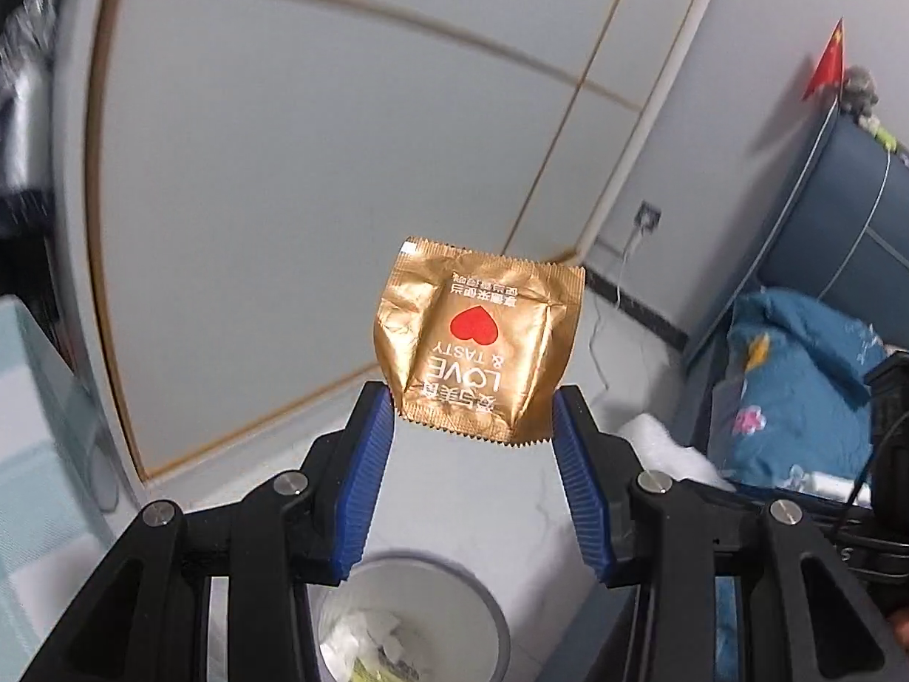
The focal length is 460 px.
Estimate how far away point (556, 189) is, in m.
1.02
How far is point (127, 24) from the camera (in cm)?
18.8
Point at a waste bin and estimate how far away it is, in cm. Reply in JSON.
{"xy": [411, 646], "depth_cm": 45.8}
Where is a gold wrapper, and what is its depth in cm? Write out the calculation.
Location: (476, 347)
Edge pixels: (373, 324), (568, 360)
Size in the image = √((568 − 373)² + (360 − 324)²) = 198 px
Real size ≈ 5.3 cm
Distance from the camera = focal length × real size ÷ size in the image = 460 × 5.3 ÷ 198 = 12.3 cm
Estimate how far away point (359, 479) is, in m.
0.08
